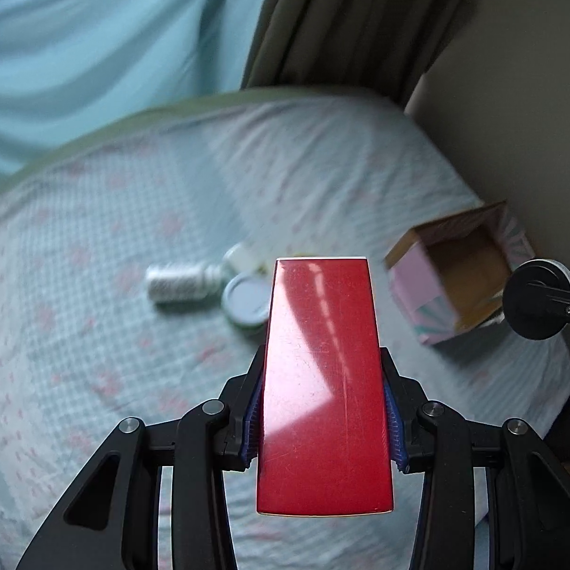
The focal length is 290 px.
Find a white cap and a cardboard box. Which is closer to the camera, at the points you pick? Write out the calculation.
White cap: pixel (247, 297), depth ≈ 35.4 cm
Cardboard box: pixel (450, 267), depth ≈ 52.2 cm
Comparison: 35.4 < 52.2
Closer to the camera: white cap
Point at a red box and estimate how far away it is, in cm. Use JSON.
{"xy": [325, 446], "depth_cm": 7.7}
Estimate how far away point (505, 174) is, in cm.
71.4
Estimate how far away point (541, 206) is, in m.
0.654
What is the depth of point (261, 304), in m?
0.356
